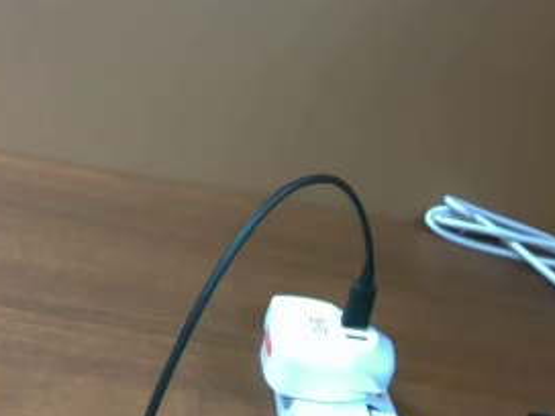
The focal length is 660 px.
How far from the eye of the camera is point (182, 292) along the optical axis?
462mm

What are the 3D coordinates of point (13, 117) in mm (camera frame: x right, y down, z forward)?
(-242, -83, 579)

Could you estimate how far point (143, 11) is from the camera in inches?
21.85

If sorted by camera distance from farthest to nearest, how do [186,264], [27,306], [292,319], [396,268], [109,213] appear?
1. [396,268]
2. [109,213]
3. [186,264]
4. [27,306]
5. [292,319]

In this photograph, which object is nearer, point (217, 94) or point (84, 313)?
point (84, 313)

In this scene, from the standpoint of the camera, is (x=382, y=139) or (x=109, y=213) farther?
(x=382, y=139)

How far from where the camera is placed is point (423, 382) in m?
0.445

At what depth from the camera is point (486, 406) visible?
0.440m

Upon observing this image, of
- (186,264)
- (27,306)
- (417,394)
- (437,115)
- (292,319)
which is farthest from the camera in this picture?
(437,115)

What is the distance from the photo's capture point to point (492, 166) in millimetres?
672

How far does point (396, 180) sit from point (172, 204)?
0.738 feet

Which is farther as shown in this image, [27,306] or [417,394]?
[417,394]

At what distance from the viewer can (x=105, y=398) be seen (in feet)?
1.145

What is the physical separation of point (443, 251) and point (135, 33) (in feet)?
1.130

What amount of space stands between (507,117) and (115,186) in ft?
1.220

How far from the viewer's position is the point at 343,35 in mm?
591

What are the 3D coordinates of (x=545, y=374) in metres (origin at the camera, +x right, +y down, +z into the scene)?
(0.187, 0.117, 0.494)

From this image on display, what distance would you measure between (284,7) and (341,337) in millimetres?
323

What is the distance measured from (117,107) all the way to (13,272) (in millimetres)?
211

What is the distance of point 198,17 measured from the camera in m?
0.564

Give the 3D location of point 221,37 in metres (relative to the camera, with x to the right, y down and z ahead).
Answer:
(-0.050, -0.149, 0.576)

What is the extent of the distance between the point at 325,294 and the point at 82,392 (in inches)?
8.58

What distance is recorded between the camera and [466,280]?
598 millimetres
